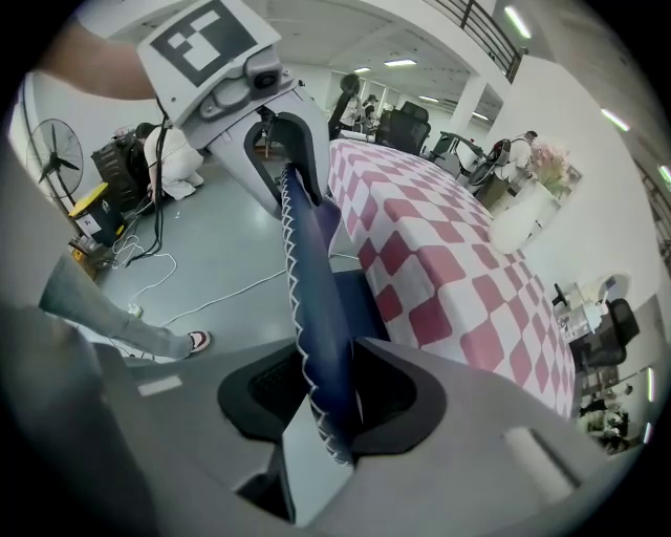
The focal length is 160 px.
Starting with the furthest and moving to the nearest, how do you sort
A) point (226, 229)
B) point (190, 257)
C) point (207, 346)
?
point (226, 229)
point (190, 257)
point (207, 346)

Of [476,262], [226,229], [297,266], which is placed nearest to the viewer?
[297,266]

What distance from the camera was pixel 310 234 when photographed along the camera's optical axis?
0.390 ft

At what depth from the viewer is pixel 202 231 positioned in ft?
3.496

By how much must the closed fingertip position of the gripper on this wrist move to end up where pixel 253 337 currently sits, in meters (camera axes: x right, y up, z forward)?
(-0.420, -0.345, 0.629)

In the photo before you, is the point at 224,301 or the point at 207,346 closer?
the point at 207,346

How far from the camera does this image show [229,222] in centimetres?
117.5

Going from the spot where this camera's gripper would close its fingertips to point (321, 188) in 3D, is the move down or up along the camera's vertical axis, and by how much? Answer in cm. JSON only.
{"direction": "up", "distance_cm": 12.5}

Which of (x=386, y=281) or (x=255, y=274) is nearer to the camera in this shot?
(x=386, y=281)

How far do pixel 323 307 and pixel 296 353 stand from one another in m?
0.031

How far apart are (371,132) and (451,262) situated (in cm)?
292.8

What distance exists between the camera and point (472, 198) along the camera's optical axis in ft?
1.705

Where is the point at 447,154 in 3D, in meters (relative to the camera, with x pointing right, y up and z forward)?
(1.674, 1.591, 1.774)

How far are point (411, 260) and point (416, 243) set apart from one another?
0.030 m

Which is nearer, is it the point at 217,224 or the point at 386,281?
the point at 386,281

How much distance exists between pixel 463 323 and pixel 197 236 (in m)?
1.554

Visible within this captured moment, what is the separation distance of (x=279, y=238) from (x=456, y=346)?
1.208 metres

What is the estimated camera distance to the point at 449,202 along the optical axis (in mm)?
391

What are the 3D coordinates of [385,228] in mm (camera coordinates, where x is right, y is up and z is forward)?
(109, 72, 323)

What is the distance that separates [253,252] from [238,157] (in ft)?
3.511

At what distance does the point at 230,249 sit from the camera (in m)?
1.025

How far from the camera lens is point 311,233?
0.121m

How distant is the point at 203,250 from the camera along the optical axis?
0.969 m

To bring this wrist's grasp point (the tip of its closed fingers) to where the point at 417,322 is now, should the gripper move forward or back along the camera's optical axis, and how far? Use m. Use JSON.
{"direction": "forward", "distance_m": 0.141}

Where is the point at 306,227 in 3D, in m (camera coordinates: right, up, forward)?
(-0.022, 0.028, 0.122)

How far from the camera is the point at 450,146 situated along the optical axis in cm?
175.1

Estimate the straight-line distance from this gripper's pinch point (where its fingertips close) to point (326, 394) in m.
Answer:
0.041
